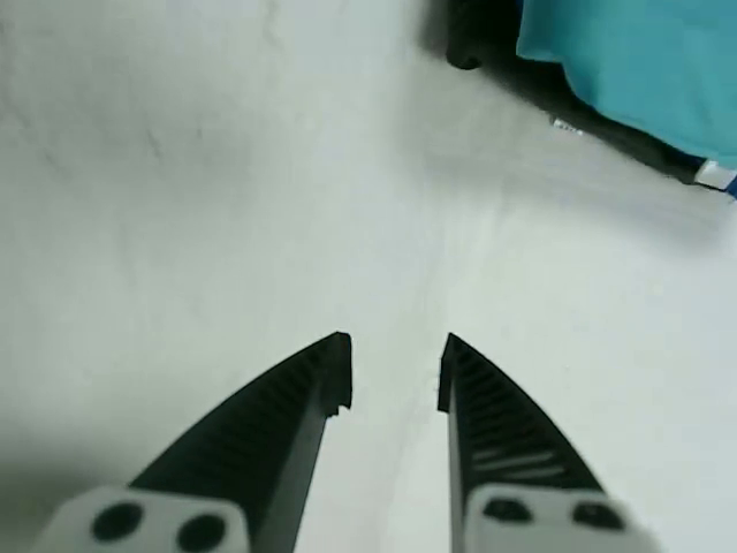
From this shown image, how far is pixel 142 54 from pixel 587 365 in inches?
9.07

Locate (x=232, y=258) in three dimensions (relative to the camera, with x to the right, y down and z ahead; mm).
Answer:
(-62, -8, 216)

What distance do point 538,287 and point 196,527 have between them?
0.190 meters

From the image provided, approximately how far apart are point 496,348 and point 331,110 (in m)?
0.126

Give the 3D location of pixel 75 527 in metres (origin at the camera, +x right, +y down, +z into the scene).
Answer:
(-0.041, 0.033, 0.069)

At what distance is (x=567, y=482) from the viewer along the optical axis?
3.32 inches

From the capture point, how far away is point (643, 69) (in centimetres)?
16.3

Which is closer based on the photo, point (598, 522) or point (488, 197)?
point (598, 522)

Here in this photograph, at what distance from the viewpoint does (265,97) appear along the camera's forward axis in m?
0.210

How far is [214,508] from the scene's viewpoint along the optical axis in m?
0.074

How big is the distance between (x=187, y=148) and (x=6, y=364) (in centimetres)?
11.4

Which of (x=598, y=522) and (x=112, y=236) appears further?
(x=112, y=236)

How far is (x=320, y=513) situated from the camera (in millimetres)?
233

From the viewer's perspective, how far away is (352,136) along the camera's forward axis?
8.48 inches

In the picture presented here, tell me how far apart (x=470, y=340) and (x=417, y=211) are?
0.204 ft

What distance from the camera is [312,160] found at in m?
0.215

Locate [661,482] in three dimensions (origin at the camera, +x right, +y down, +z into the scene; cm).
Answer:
(13.5, 9.9, 25.2)

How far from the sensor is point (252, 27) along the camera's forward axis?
0.206 m

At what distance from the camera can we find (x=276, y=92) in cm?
21.0

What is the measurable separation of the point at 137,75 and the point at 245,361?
0.122 m
